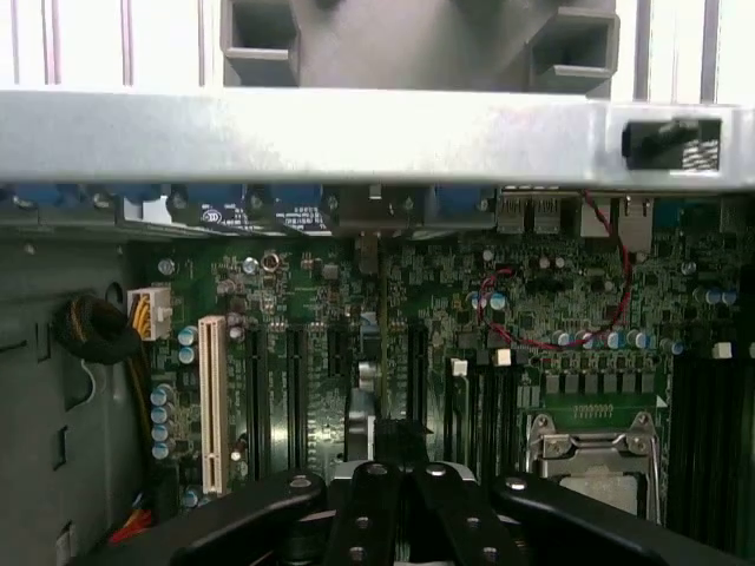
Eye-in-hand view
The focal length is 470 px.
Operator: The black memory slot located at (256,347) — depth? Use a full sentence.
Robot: The distance from the camera to the black memory slot located at (256,347) comes out to 23.2cm.
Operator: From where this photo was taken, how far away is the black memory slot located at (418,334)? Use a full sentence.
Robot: The z-distance from the camera to the black memory slot located at (418,334) is 23.5cm.
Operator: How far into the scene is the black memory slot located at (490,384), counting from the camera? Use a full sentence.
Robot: In this image, the depth of the black memory slot located at (490,384) is roughly 23.7cm.
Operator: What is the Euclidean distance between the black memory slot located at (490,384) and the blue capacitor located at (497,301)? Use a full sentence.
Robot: The direct distance between the black memory slot located at (490,384) and the blue capacitor located at (497,301) works out to 4.3cm.
